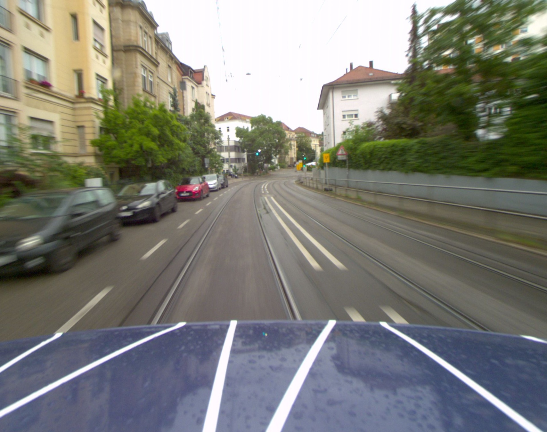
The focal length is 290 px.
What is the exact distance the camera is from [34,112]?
1274 cm

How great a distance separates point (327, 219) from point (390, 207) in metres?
3.07

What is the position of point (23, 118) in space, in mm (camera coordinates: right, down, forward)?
(-10870, -4129, 10863)

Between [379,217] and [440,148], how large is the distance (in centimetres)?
442

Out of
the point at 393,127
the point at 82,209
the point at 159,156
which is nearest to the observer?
the point at 82,209

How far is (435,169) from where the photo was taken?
12.9 meters

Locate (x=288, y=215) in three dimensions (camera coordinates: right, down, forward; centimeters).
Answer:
(47, -5, 1097)

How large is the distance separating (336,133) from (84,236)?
131ft

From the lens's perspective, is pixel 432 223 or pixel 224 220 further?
pixel 224 220

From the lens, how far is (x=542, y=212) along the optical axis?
28.6ft

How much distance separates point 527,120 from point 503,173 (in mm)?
1670

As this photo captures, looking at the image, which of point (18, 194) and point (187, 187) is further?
point (187, 187)

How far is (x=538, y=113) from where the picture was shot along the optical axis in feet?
27.7

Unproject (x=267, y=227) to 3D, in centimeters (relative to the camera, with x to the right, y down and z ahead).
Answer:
(-23, 31, 879)

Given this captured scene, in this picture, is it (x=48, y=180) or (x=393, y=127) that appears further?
(x=393, y=127)

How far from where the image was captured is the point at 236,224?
9.32 meters

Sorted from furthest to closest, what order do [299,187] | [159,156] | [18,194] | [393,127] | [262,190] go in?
[299,187] > [262,190] > [393,127] > [159,156] > [18,194]

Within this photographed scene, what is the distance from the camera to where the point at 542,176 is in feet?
28.5

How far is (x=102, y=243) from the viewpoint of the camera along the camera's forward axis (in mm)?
6431

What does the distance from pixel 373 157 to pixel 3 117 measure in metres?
19.0

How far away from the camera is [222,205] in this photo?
14.5 m

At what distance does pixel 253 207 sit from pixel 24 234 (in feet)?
31.7

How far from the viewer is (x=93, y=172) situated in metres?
14.9
